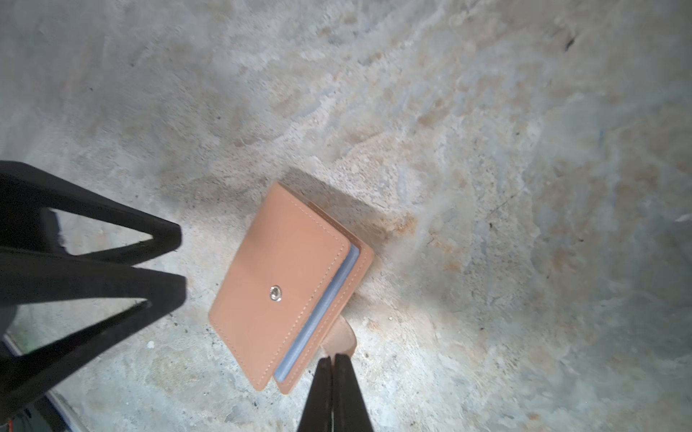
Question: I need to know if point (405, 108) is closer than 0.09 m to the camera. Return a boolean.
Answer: false

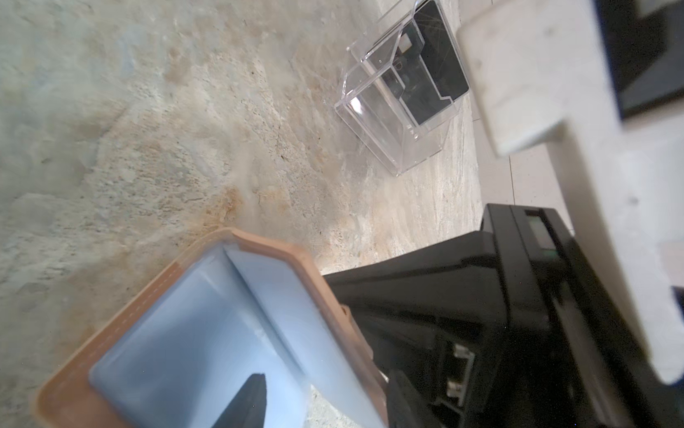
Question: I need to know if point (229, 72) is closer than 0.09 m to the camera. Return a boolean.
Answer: false

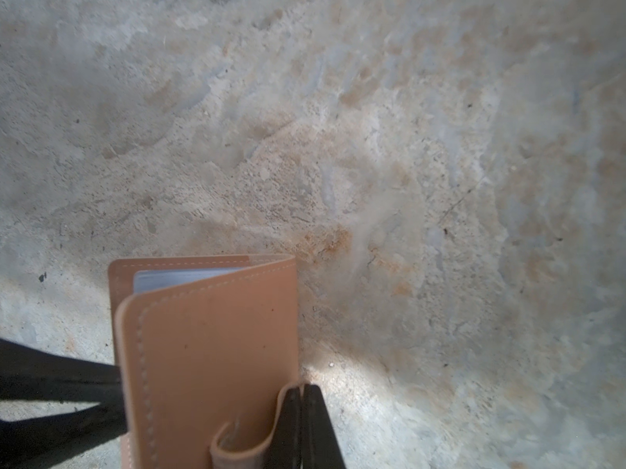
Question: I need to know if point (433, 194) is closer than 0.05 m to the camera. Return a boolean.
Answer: false

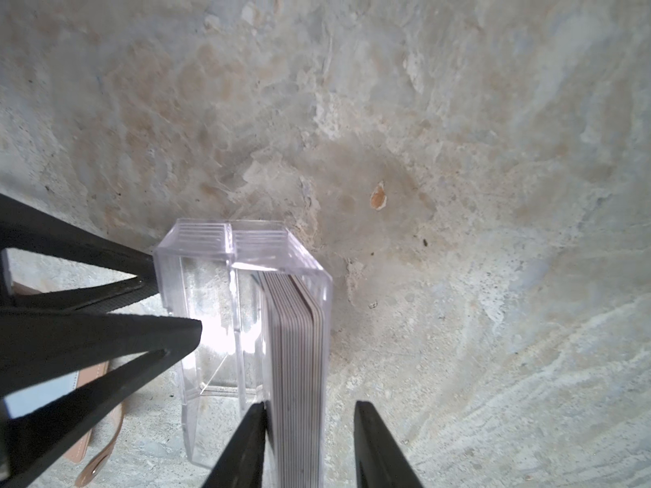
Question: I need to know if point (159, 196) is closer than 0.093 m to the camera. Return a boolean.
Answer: false

